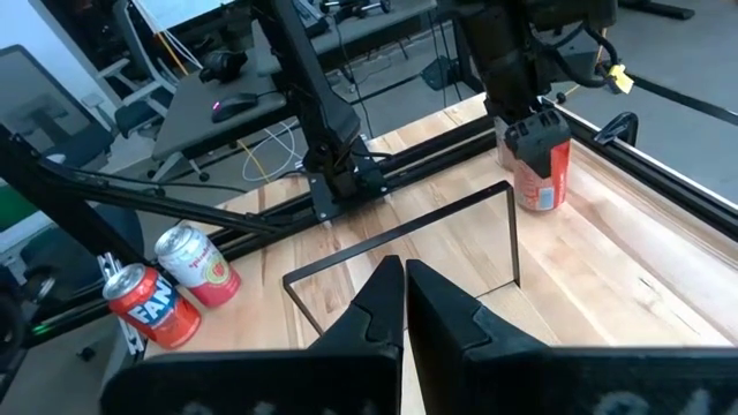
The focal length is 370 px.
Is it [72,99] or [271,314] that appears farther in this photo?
[72,99]

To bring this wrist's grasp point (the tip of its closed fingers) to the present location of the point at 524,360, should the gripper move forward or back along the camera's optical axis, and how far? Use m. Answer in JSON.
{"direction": "back", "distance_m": 0.068}

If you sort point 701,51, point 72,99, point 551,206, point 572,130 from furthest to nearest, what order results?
point 72,99, point 701,51, point 572,130, point 551,206

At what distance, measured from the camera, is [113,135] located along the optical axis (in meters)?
2.617

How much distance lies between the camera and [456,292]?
80mm

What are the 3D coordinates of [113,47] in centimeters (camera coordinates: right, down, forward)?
(-204.9, -124.1, 287.6)

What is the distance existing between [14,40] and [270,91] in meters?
2.744

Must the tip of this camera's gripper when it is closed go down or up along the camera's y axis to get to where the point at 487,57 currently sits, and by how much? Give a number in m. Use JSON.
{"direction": "up", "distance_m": 0.166}

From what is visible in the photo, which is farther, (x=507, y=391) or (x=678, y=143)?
(x=678, y=143)

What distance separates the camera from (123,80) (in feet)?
8.850

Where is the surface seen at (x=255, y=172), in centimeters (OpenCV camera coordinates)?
(-83.9, -24.2, 259.0)

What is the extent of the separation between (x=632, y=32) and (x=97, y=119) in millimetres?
3789

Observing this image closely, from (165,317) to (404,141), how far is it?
1.630ft

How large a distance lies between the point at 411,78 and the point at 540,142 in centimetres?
272.9

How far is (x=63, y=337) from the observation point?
6.172 feet

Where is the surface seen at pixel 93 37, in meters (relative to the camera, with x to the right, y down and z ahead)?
(-2.131, -1.280, 2.784)

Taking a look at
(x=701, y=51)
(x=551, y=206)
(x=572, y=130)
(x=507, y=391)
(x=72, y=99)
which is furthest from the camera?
(x=72, y=99)

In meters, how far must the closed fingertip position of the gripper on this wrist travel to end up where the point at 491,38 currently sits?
0.316

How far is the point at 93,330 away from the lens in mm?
1857

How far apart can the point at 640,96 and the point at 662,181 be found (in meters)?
1.954

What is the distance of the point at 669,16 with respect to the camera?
2521mm

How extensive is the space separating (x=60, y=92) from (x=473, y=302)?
10.983 ft

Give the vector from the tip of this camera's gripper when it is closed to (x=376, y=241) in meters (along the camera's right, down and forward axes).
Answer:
(-0.010, 0.010, 0.196)

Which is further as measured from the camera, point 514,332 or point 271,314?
point 271,314

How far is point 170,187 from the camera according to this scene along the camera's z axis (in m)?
2.764

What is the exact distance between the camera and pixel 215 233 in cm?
66.2

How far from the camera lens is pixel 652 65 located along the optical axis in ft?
7.154
